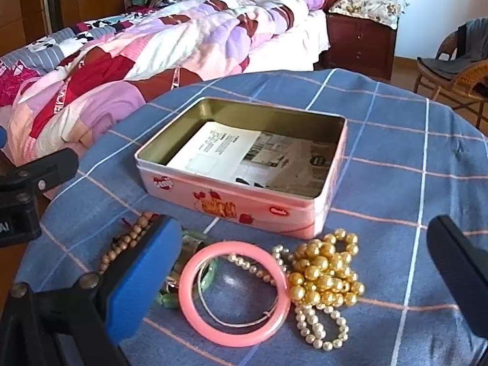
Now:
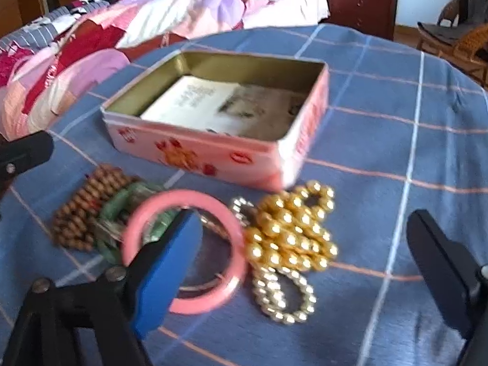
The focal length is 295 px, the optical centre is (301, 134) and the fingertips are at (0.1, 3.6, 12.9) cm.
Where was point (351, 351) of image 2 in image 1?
out of view
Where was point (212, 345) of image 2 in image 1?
out of view
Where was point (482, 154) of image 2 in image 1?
[482, 199]
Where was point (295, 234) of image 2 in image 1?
[331, 277]
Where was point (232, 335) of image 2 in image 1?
[282, 362]
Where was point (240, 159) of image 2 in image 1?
[277, 211]
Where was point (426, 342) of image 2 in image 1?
[439, 358]
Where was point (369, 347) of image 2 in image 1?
[395, 364]
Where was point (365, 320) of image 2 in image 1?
[391, 343]
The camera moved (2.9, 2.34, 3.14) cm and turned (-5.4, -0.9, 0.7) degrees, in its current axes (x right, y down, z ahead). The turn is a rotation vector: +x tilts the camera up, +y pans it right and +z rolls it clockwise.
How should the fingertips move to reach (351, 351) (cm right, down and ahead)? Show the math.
In image 1: out of view, so can't triangulate
Estimated depth ≈ 11.8 cm
Right of the camera ≈ 2.6 cm
Down from the camera ≈ 11.0 cm
Offset = (right, down, depth) - fingertips = (2.6, 11.0, 11.8) - (0.1, 3.6, 12.9) = (2.5, 7.4, -1.1) cm
Between the fingers? no
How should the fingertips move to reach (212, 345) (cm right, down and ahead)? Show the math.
In image 1: out of view, so can't triangulate
Estimated depth ≈ 12.1 cm
Right of the camera ≈ -4.7 cm
Down from the camera ≈ 11.1 cm
Offset = (right, down, depth) - fingertips = (-4.7, 11.1, 12.1) - (0.1, 3.6, 12.9) = (-4.8, 7.5, -0.8) cm
Between the fingers? no
